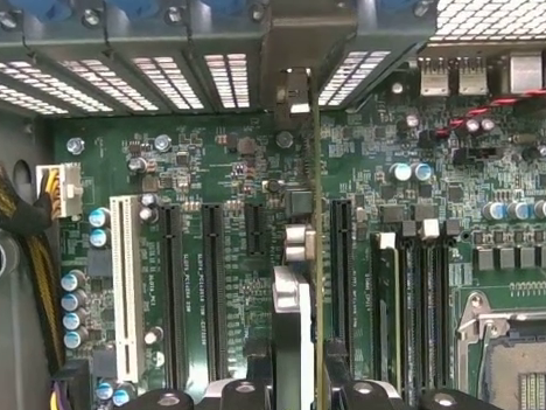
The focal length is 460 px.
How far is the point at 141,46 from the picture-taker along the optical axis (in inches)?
4.62

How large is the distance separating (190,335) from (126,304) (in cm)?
3.5

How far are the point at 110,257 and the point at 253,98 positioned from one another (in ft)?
0.330

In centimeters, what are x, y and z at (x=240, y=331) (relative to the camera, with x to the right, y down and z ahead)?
(-1.6, 6.1, 22.4)

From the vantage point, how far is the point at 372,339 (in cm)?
22.6

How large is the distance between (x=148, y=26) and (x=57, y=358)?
171mm

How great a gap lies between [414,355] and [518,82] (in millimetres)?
135

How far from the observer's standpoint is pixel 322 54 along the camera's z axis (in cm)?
12.6

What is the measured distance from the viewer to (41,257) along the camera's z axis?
203 mm

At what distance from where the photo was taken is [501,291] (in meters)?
0.227

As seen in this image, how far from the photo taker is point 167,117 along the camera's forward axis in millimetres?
221

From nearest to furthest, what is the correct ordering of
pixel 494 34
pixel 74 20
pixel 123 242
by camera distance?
pixel 74 20
pixel 494 34
pixel 123 242

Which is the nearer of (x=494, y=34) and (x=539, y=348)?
(x=494, y=34)

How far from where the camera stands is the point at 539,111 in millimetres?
210

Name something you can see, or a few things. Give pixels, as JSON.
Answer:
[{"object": "gpu", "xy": [292, 334]}]

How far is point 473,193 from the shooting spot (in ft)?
0.741

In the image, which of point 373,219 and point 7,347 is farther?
point 373,219

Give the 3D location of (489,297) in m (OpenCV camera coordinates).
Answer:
(0.107, 0.046, 0.227)
